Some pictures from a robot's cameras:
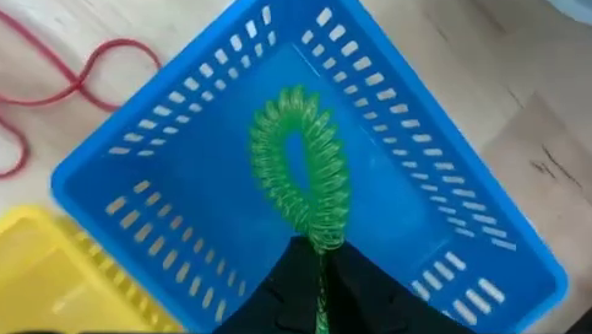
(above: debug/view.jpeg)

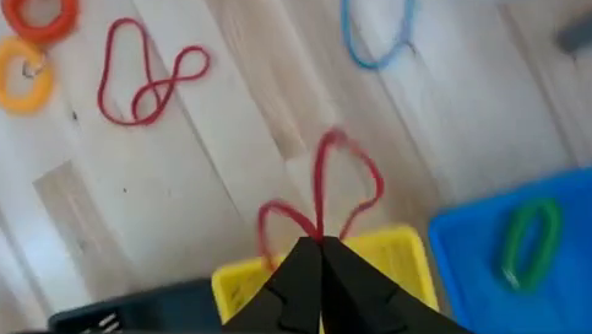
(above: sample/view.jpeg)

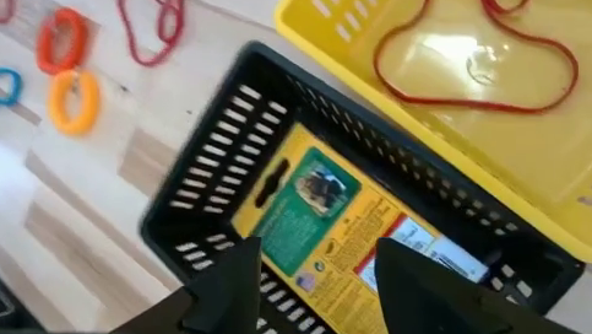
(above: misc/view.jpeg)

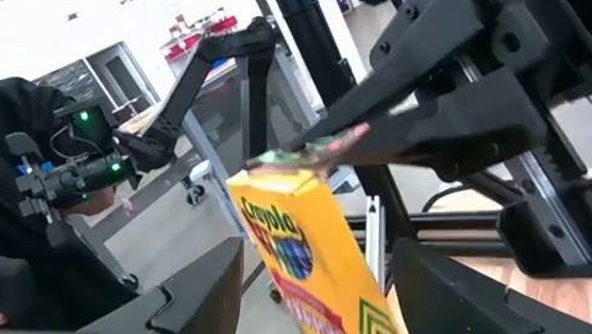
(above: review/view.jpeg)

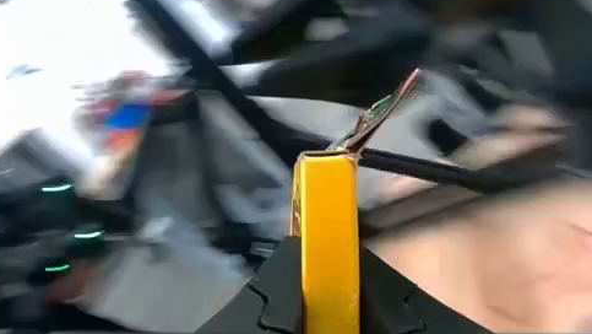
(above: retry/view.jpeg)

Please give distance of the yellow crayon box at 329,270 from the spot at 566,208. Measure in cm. about 50.8 cm
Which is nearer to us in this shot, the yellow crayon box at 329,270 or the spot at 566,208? the yellow crayon box at 329,270
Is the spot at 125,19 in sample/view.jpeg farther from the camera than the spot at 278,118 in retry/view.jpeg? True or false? false
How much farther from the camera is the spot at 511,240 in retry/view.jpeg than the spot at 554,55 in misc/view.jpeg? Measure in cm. 31.2 cm
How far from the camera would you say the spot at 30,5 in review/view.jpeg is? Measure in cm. about 399.3 cm
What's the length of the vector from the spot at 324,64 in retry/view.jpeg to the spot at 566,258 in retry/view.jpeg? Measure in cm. about 39.8 cm
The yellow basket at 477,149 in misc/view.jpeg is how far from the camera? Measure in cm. about 18.6 cm
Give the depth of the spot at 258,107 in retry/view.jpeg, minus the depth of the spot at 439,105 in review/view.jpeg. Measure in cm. 40.1 cm
